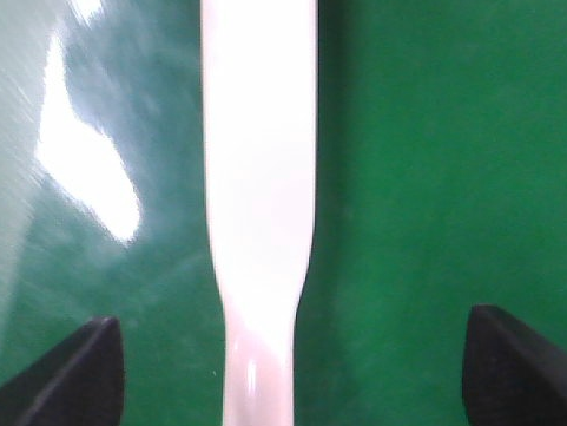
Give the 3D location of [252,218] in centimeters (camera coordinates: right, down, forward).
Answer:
(-1.1, 0.2, 20.5)

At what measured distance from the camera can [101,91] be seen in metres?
0.258

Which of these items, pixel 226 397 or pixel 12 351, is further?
pixel 12 351

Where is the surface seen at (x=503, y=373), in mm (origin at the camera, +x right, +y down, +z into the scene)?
(38, 27, 100)

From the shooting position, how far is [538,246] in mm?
263

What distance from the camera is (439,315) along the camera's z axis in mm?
261

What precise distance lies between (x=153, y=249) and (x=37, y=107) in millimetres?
80

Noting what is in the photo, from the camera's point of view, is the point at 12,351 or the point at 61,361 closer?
the point at 61,361

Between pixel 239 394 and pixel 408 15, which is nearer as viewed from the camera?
pixel 239 394

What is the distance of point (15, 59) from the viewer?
0.256 m

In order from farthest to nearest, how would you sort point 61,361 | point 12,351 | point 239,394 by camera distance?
point 12,351, point 239,394, point 61,361

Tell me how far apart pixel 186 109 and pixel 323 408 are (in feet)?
0.479

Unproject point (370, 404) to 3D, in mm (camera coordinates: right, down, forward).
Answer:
(39, 85, 259)

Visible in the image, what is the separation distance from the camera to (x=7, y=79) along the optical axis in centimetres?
25.6

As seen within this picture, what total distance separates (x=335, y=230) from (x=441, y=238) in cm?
4.8

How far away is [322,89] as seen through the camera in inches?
10.29

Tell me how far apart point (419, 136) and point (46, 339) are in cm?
18.7

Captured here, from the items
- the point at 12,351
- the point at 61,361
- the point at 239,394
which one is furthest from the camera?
the point at 12,351

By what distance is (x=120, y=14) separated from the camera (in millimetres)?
258

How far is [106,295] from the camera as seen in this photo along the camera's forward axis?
0.257 metres

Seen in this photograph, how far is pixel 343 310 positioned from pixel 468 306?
0.184 feet

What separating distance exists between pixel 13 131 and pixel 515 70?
22.5cm

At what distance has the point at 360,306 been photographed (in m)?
0.260
